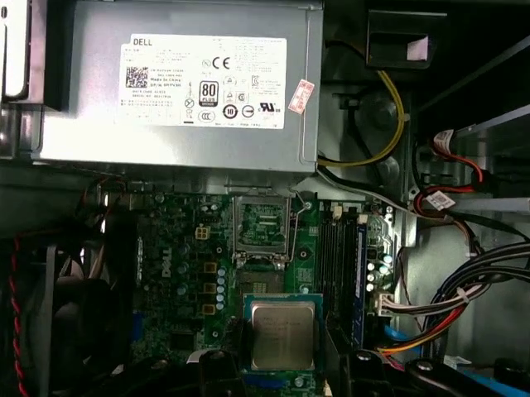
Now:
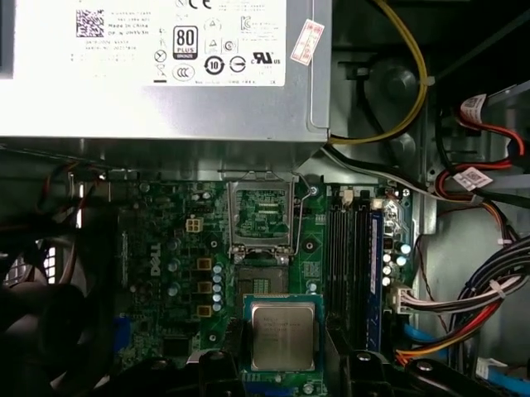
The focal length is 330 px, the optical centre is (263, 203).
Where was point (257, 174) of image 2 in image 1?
[259, 190]
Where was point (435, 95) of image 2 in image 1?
[416, 125]
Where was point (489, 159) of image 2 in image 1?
[463, 182]
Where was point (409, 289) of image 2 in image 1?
[389, 295]
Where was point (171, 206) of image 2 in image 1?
[183, 215]
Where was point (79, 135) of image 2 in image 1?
[125, 161]
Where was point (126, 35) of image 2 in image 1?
[163, 86]
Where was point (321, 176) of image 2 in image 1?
[315, 193]
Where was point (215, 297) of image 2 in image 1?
[219, 297]
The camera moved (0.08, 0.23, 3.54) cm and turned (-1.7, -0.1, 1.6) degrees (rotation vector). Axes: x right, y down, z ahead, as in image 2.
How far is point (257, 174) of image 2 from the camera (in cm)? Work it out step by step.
In image 1: (259, 190)
Lens distortion: small
Corrected for the turn = (259, 190) rotated by (1.7, 0.1, -1.6) degrees = (259, 180)
Disparity in y = 180 - 174 = 6 px, too small to triangulate
Depth by eye ≈ 25.9 cm
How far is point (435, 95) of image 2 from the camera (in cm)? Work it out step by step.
In image 1: (416, 125)
Lens distortion: small
Corrected for the turn = (416, 125) rotated by (1.7, 0.1, -1.6) degrees = (415, 110)
Disparity in x = 415 - 435 = -20 px
Pixels from centre = 415 - 263 = 152 px
Depth = (focal length × move right - pixels from centre × move ahead) / disparity = (330 × 0.08 - 152 × 3.54) / (-20) = (26.4 - 538.08) / (-20) = -511.68 / (-20) = 25.6 cm
